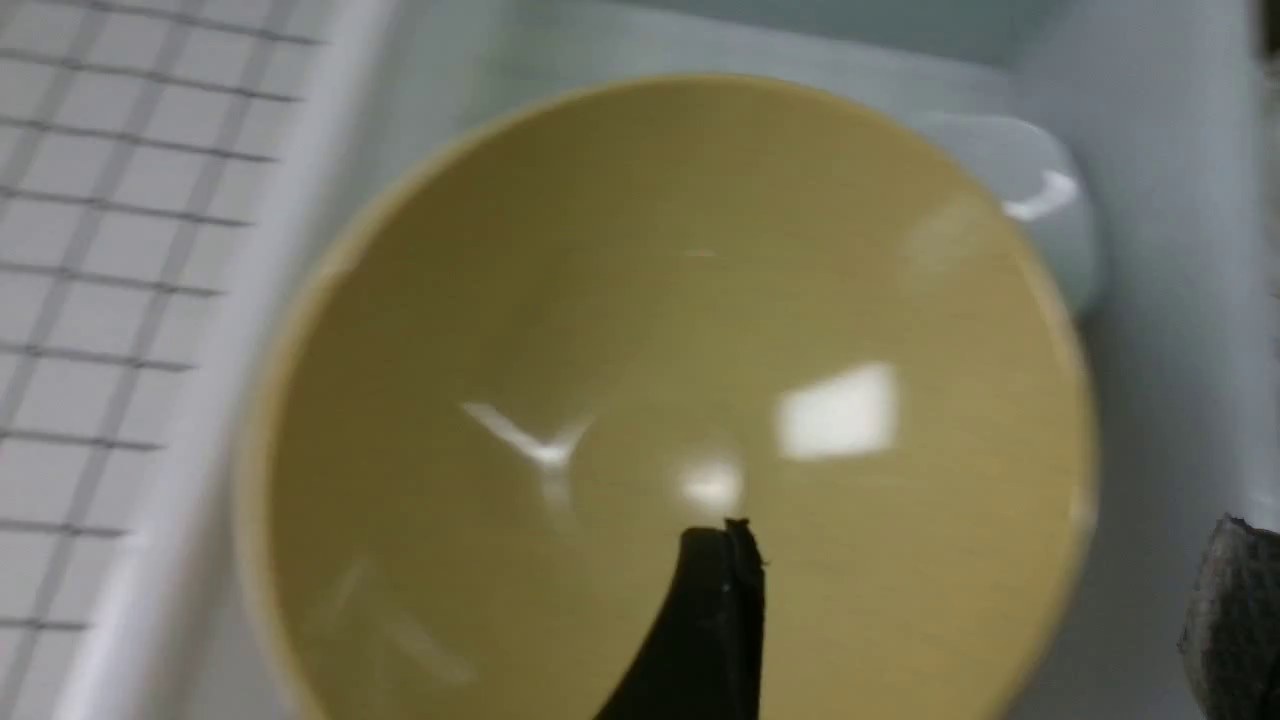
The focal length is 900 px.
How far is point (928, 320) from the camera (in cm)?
29.4
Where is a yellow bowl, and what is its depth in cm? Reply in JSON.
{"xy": [641, 401], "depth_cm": 33.8}
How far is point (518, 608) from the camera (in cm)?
29.0
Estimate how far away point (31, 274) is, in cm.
44.0
